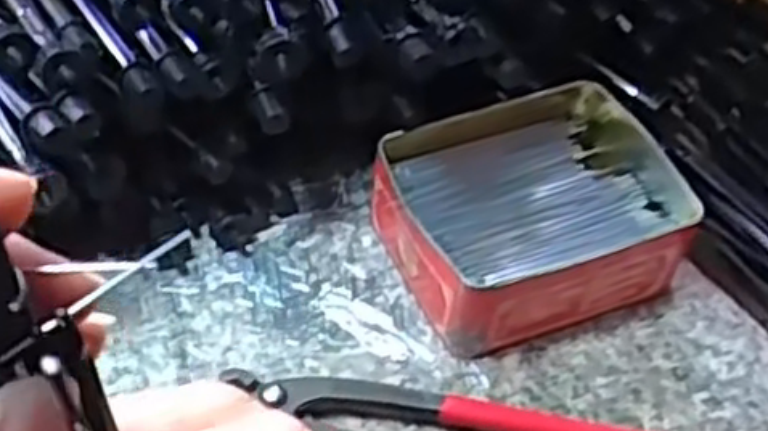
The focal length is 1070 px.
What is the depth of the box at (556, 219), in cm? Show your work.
Opposite edges: (391, 261), (676, 167)
Actual span ≈ 13.5 cm
Span in the image = √((676 - 391)² + (261 - 167)²) = 300 px
Depth = focal length · actual span / span in the image = 1070 · 13.5 / 300 = 48.1 cm
